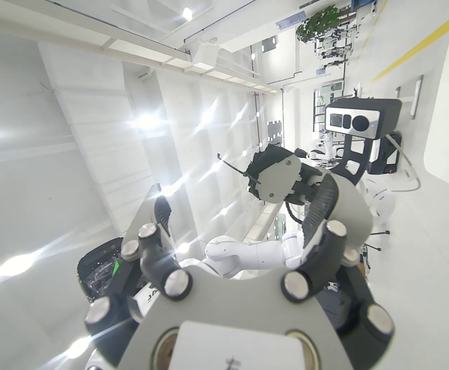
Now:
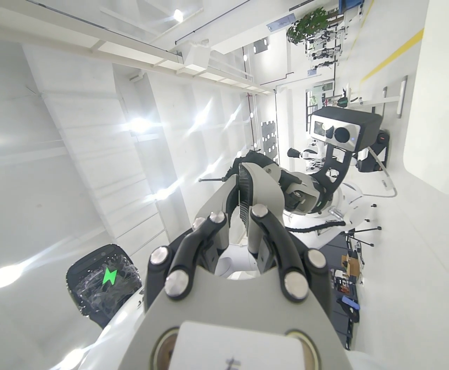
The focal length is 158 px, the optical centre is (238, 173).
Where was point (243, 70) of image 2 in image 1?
[251, 69]
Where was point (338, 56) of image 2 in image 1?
[348, 55]
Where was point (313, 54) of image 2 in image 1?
[323, 53]
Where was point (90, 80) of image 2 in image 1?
[100, 77]
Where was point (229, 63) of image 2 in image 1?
[236, 62]
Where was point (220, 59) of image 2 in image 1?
[228, 58]
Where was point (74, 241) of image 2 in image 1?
[82, 234]
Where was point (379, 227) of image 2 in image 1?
[387, 232]
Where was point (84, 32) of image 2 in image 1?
[96, 29]
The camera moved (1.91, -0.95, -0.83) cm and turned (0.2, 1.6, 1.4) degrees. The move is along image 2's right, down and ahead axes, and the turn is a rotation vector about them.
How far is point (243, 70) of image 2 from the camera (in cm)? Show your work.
Match in image 1: (251, 69)
Lens distortion: small
Corrected for the turn = (251, 69) rotated by (-0.2, -1.6, -1.4) degrees = (244, 70)
Disparity in x = 244 - 243 = 1 px, too small to triangulate
Estimated depth ≈ 627.7 cm
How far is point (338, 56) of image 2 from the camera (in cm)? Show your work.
Match in image 1: (348, 55)
Lens distortion: small
Corrected for the turn = (348, 55) rotated by (-0.2, -1.6, -1.4) degrees = (338, 55)
Disparity in y = 55 - 56 = -1 px, too small to triangulate
Estimated depth ≈ 548.6 cm
